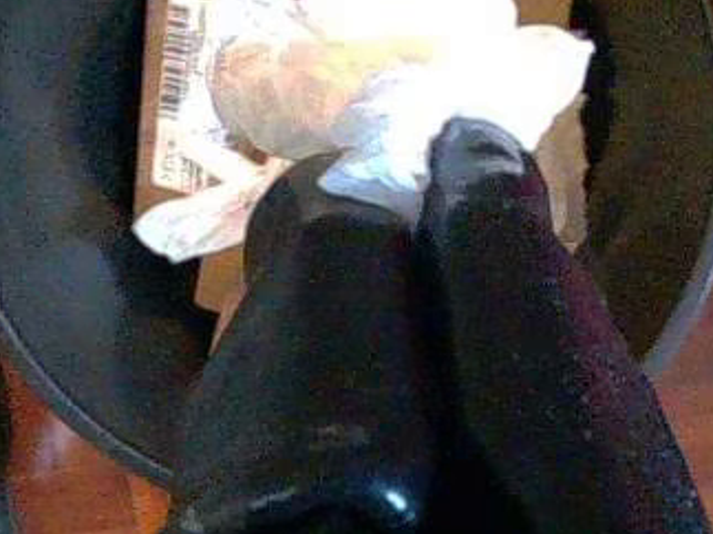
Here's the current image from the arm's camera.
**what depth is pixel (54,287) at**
Around 37.9 cm.

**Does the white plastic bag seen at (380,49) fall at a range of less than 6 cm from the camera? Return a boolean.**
false

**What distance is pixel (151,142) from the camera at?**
I'd estimate 45.2 cm.

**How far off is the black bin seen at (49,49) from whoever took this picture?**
That's 38.6 cm.

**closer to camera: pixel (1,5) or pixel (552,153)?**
Pixel (1,5) is closer.

